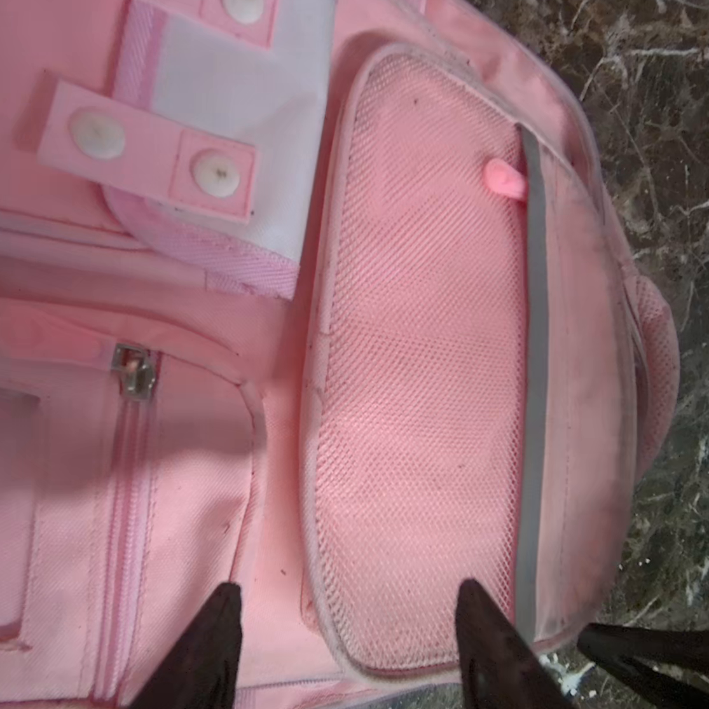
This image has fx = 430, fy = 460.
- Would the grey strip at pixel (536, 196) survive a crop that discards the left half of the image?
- yes
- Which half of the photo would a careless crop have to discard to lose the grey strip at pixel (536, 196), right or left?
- right
